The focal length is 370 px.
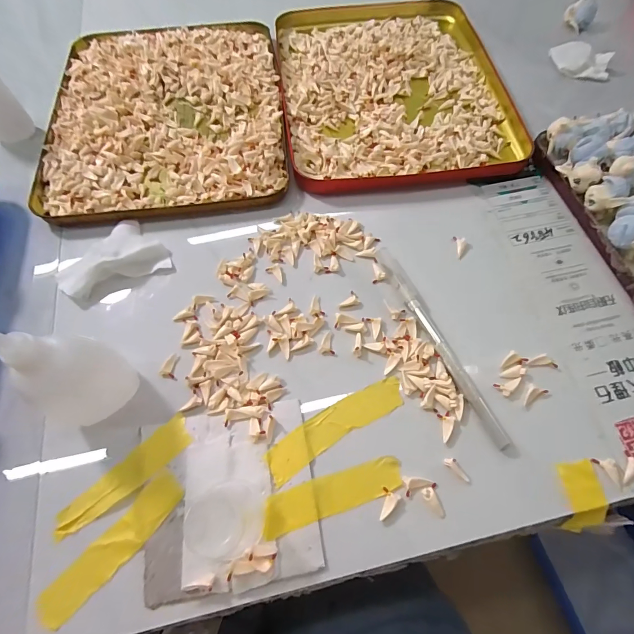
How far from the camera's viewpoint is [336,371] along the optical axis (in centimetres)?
23.9

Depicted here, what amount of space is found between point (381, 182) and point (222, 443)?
23.3cm

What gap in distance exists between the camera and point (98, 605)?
18.7cm

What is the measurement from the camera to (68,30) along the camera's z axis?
16.77 inches

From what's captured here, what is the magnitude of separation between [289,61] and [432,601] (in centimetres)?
55.6

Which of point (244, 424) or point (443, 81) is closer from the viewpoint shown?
point (244, 424)

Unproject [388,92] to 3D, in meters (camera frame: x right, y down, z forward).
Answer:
(0.068, -0.213, 0.350)

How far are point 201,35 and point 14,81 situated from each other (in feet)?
0.619

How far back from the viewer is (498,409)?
225 mm

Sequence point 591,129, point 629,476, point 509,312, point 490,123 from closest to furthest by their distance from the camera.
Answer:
1. point 629,476
2. point 509,312
3. point 591,129
4. point 490,123

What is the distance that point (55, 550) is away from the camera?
198mm

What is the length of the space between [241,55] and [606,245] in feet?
1.169

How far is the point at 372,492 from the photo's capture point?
0.208 m

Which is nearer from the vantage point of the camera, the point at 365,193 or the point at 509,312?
the point at 509,312

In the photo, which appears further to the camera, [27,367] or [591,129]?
[591,129]

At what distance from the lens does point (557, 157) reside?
305 millimetres

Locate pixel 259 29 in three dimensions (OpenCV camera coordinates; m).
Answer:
(-0.061, -0.305, 0.392)

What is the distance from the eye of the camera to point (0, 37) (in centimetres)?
40.0

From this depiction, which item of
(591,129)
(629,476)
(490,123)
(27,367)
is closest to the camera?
(27,367)

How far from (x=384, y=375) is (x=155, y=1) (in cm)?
58.4

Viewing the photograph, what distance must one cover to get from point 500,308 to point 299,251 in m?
0.149

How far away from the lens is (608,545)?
80.7 cm

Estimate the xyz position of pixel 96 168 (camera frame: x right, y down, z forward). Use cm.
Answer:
(-17.6, -11.9, 29.4)
